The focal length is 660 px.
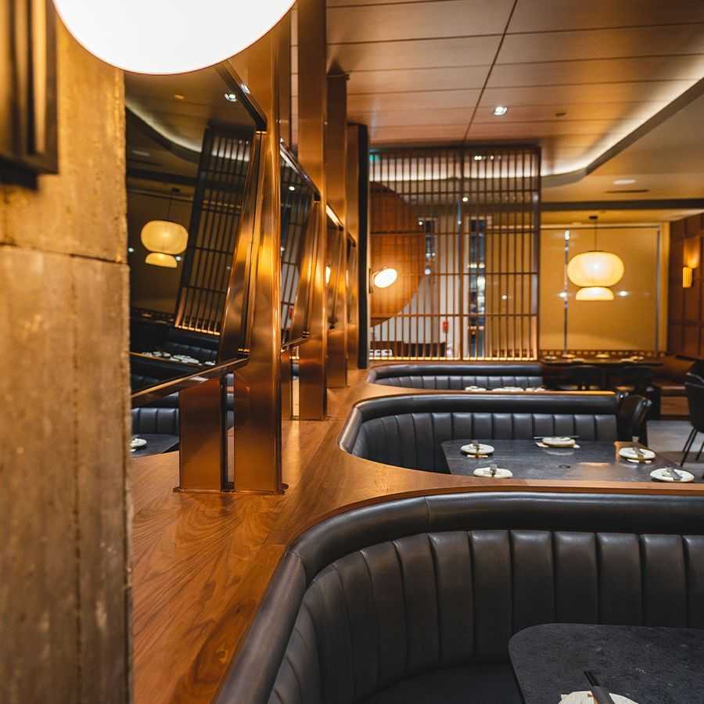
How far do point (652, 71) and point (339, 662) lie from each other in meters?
4.99

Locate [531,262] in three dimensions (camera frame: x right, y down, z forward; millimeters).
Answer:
(2044, -1020, 7516)

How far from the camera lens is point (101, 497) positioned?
59 cm

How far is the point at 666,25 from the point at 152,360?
14.4 ft

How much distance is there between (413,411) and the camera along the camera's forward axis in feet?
15.0

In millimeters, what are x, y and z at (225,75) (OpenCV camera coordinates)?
(-273, -597, 1426)

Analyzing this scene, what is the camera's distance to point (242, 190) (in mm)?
1713

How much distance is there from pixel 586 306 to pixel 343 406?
9402 mm

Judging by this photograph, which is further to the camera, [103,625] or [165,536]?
[165,536]

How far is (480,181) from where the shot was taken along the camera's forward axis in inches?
341

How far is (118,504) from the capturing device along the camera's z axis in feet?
2.05

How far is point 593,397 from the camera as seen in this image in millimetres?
4586

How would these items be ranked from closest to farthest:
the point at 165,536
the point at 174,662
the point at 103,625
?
1. the point at 103,625
2. the point at 174,662
3. the point at 165,536

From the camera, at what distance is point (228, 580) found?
1.36 m

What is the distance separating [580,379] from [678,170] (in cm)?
277

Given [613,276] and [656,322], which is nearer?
[613,276]

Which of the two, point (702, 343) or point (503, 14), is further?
point (702, 343)

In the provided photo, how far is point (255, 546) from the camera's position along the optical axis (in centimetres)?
153

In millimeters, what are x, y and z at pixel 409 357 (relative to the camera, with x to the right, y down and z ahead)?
(672, 69, 7715)

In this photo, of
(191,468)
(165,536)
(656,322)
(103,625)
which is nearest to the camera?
(103,625)

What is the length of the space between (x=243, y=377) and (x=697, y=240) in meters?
10.5

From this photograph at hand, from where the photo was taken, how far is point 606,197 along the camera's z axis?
10023 mm

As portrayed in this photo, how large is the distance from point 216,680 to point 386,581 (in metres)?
0.95
